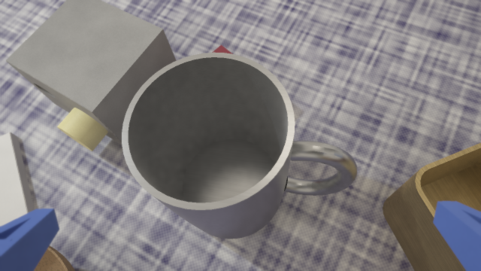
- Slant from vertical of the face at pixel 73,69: 90 degrees
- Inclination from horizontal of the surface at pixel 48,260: 48 degrees
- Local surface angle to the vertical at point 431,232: 0 degrees
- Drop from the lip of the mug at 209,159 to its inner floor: 9 cm
